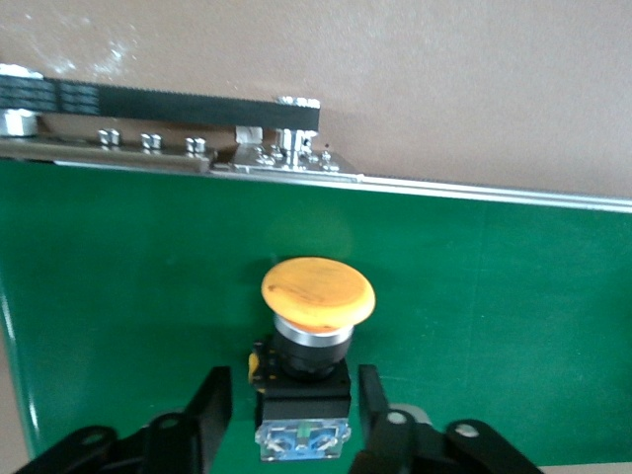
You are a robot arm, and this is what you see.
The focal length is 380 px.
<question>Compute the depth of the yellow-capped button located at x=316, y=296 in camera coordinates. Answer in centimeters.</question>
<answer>13.3 cm</answer>
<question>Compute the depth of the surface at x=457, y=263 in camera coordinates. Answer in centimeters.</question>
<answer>15.7 cm</answer>
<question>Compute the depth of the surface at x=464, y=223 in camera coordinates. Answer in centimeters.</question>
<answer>15.1 cm</answer>
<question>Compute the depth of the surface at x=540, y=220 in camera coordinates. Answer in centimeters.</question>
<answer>15.5 cm</answer>
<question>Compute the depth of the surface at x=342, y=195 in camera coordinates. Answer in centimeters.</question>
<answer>14.1 cm</answer>
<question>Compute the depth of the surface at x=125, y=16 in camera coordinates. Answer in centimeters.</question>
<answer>16.9 cm</answer>
